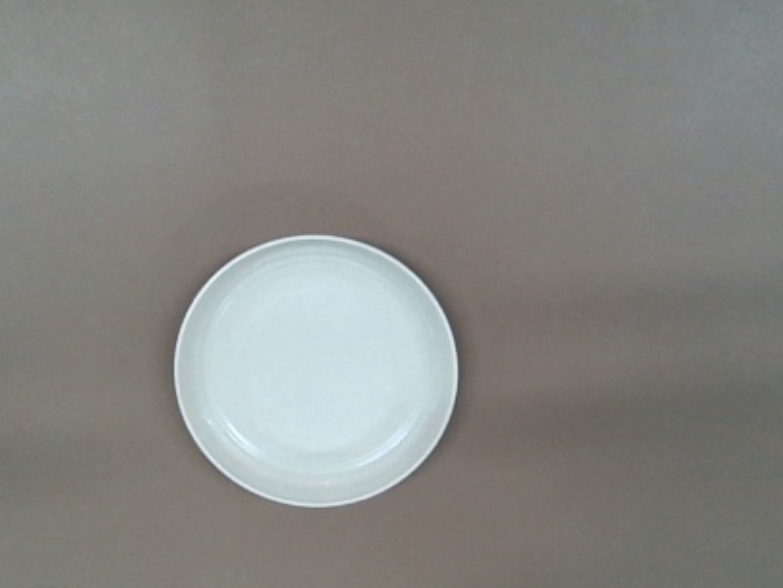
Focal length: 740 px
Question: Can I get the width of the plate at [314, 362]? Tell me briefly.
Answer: For the plate at [314, 362], the width is 20cm.

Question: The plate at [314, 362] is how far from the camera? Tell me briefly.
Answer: The plate at [314, 362] appears at a camera distance of 54cm.

